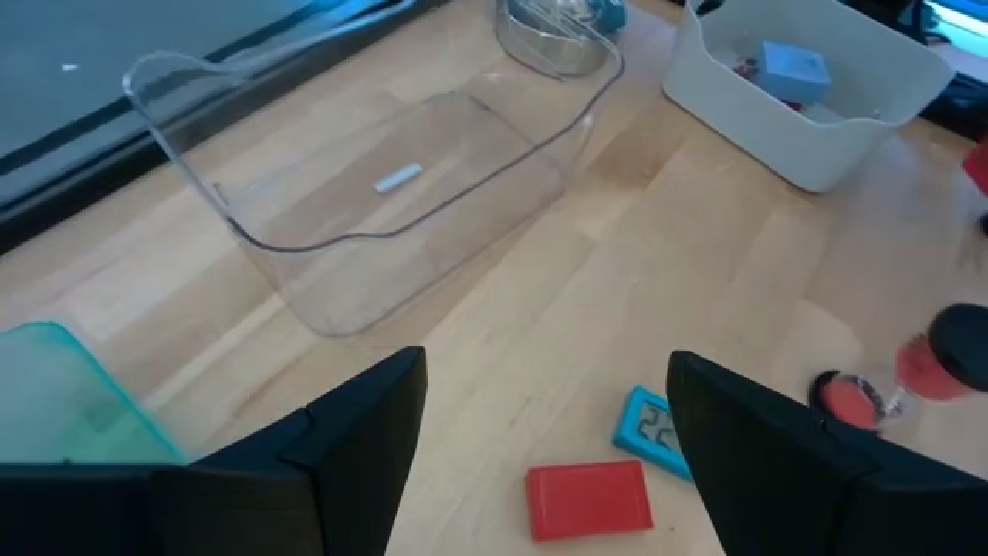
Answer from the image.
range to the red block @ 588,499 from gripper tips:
178 mm
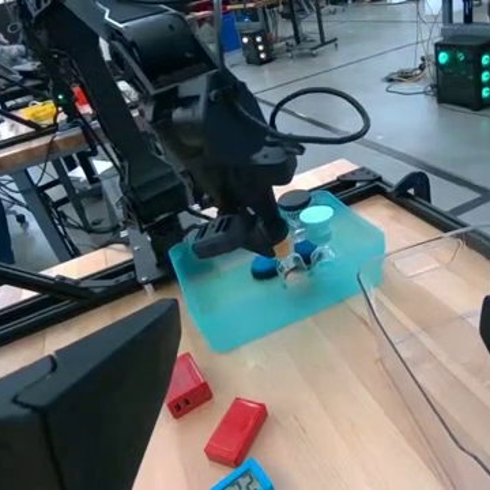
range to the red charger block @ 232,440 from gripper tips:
345 mm
